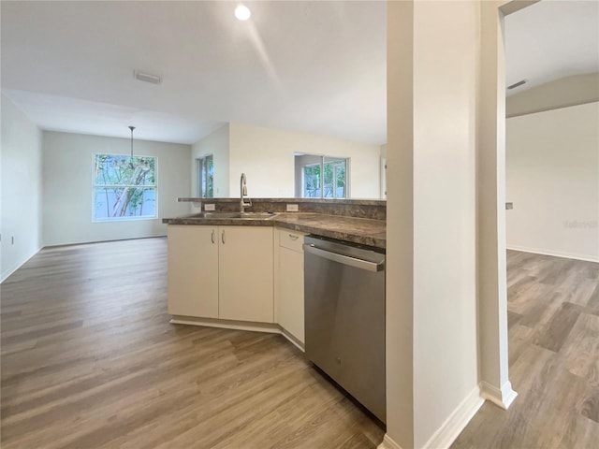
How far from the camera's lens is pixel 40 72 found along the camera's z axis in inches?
114

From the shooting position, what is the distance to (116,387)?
1.45 metres

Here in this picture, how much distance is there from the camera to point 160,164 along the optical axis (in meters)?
6.95

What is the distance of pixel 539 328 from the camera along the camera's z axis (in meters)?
2.06

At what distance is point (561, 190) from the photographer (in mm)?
4438

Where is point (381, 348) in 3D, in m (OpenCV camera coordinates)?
(0.36, 0.54, 1.13)

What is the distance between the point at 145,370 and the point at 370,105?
15.6ft

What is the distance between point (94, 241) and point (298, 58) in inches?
250

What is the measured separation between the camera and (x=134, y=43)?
2.51m

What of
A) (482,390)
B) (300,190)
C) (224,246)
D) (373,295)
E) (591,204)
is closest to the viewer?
(373,295)

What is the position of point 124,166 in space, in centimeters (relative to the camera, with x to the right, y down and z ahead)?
(-447, -147, 660)

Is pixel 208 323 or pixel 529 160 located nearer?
pixel 208 323

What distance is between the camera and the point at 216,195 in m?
5.53

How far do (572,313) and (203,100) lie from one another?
197 inches

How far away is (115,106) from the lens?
4137 millimetres

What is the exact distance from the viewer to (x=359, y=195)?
6.98 m

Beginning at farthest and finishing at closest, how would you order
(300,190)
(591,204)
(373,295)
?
(300,190), (591,204), (373,295)

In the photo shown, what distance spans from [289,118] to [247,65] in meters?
1.94

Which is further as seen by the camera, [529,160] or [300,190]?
[300,190]

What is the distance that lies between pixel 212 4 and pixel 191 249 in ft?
6.54

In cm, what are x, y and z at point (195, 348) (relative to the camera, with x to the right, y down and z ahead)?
(-74, 88, 183)

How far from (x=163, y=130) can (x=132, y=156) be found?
5.27 feet

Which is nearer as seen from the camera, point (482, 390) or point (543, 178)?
point (482, 390)
